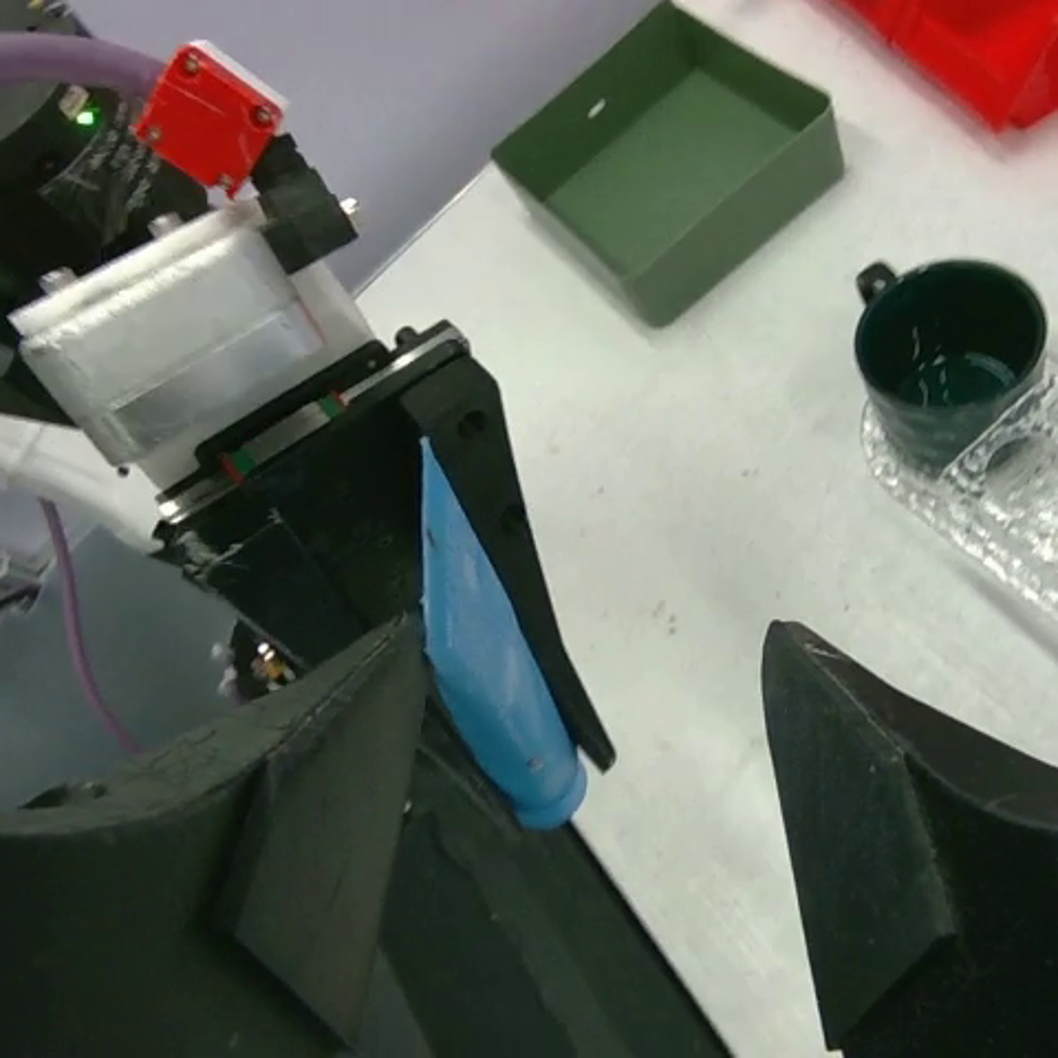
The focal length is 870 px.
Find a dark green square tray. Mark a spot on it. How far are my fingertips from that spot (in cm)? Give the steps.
Where the fingertips would meet: pixel (591, 635), depth ~ 14.9 cm
Dark green square tray: pixel (684, 148), depth ~ 67.0 cm
Forward = object depth - fingertip depth = 67.0 - 14.9 = 52.1 cm
Right of the fingertips ~ 6.2 cm
Down from the fingertips ~ -31.1 cm
Straight-line distance = sqrt(forward**2 + right**2 + down**2) = sqrt(52.1**2 + 6.2**2 + (-31.1)**2) = 61.0 cm
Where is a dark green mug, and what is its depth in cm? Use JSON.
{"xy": [948, 347], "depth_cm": 48.4}
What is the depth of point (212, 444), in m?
0.188
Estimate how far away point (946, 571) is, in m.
0.462
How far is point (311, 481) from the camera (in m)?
0.193
